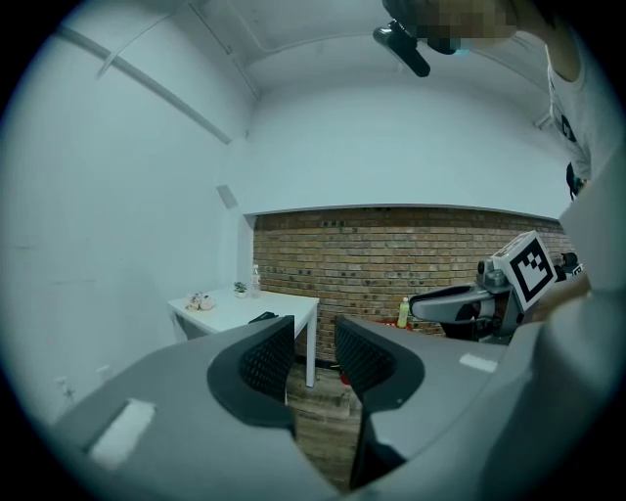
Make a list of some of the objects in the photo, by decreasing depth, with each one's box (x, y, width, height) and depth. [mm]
1. clear plastic bottle: [250, 265, 11, 33], 923 mm
2. clear plastic bottle: [396, 297, 14, 32], 917 mm
3. small potted plant: [234, 282, 13, 16], 915 mm

